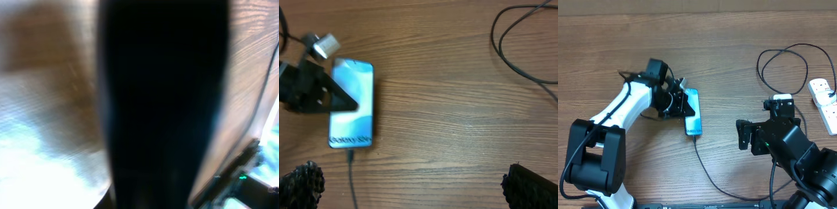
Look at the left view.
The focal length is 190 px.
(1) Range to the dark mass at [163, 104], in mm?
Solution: That's 203 millimetres.
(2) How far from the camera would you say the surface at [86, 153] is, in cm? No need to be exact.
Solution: It's 16 centimetres away.
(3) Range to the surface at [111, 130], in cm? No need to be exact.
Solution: I'd estimate 16 centimetres.
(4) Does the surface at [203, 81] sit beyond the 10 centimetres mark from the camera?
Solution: Yes.
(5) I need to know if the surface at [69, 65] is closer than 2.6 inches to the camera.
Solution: No.
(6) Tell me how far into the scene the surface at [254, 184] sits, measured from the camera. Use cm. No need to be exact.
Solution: The depth is 38 centimetres.
